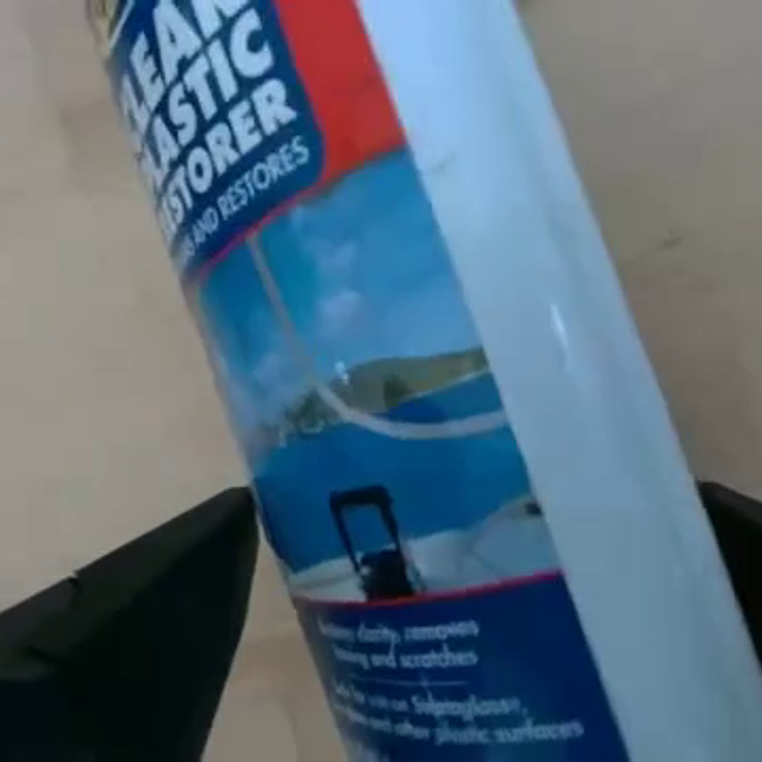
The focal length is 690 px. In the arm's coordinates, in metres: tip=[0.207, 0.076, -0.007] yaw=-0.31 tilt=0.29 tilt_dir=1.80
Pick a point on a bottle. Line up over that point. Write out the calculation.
Bottle: pixel (490, 536)
Spot straight below the gripper: (467, 507)
Gap right in the image: about 0.005 m
Gap up in the image: about 0.009 m (measured in the arm's xy plane; from this camera angle, the point appears below the landing spot)
Image right, in the arm's axes = (cos(yaw), sin(yaw)) = (cos(-0.31), sin(-0.31)) = (0.952, -0.305)
Image up, in the arm's axes = (-sin(yaw), cos(yaw)) = (0.305, 0.952)
Move = gap right * image right + gap up * image up = 0.005 * (0.952, -0.305) + 0.009 * (0.305, 0.952) = (0.008, 0.007) m
Goal = tip + move = (0.207, 0.076) + (0.008, 0.007) = (0.215, 0.083) m
Distance to move = sqrt(0.008^2 + 0.007^2) = 0.011 m
Already lined up (within 0.02 m)? 0.011 < 0.02, so yes
